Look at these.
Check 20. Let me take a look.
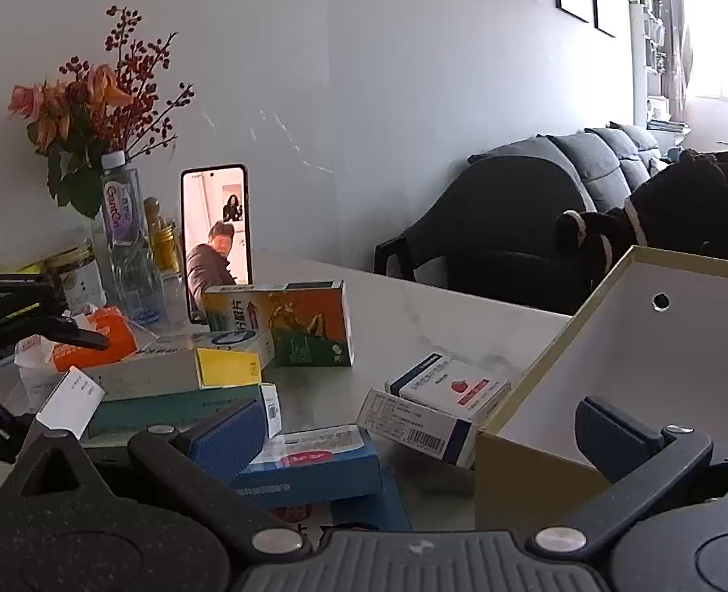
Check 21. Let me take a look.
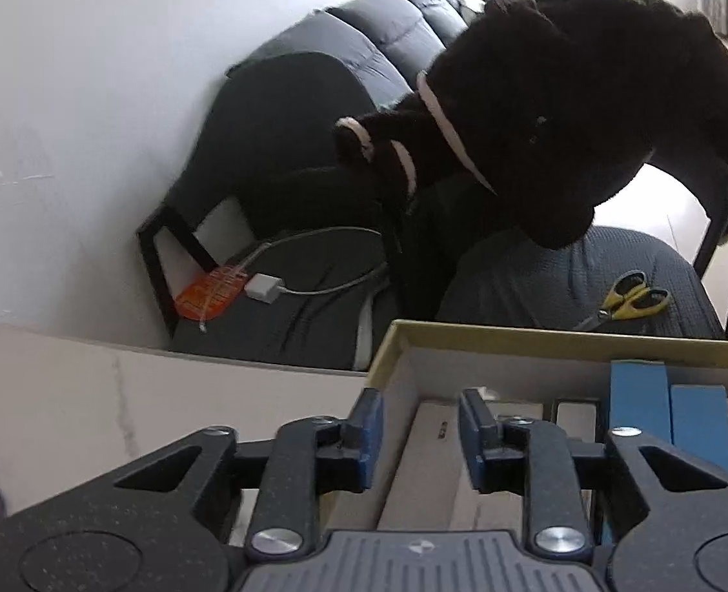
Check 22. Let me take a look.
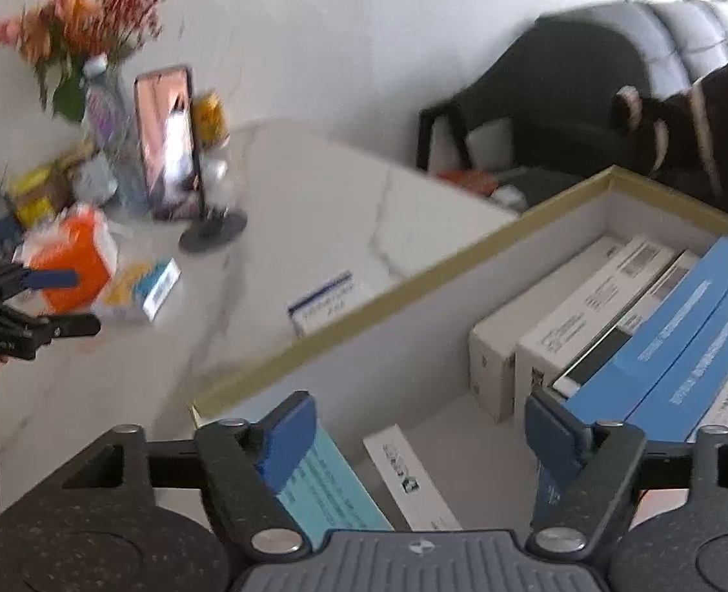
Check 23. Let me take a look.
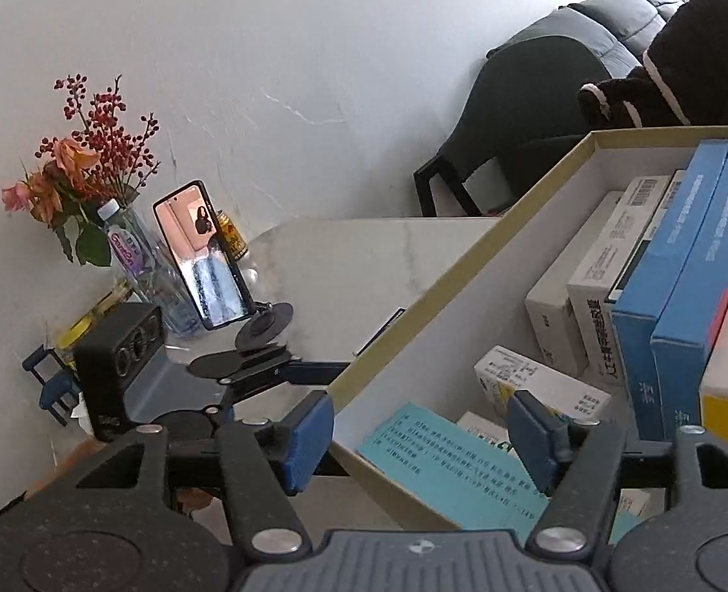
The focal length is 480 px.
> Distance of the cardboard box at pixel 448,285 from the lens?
26.2 cm
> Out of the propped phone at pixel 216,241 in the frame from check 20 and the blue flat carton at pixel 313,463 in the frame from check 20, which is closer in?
the blue flat carton
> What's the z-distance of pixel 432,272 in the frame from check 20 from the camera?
137.7 cm
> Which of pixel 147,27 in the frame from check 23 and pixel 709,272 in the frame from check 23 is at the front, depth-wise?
pixel 709,272 in the frame from check 23
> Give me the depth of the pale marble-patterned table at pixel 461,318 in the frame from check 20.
54.9 cm
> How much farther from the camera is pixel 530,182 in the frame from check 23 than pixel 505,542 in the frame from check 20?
121.5 cm
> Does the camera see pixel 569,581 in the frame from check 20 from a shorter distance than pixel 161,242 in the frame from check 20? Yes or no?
yes
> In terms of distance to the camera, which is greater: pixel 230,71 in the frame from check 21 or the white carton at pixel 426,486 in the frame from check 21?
pixel 230,71 in the frame from check 21
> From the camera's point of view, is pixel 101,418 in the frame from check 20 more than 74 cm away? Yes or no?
no
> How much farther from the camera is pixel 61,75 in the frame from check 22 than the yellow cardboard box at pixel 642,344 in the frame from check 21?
34.7 cm
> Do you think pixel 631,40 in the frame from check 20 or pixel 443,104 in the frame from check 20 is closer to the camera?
pixel 443,104 in the frame from check 20
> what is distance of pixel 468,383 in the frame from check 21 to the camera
20.3 cm
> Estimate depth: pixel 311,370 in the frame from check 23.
36.1 cm
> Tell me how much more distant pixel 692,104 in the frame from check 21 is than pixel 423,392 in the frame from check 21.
32.7 cm
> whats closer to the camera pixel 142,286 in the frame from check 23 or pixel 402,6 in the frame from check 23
pixel 142,286 in the frame from check 23
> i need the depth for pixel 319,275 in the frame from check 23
64.5 cm
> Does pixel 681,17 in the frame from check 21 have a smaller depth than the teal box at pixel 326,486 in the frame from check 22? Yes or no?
no
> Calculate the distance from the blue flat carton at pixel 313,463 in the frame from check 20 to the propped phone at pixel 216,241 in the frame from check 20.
30.2 cm
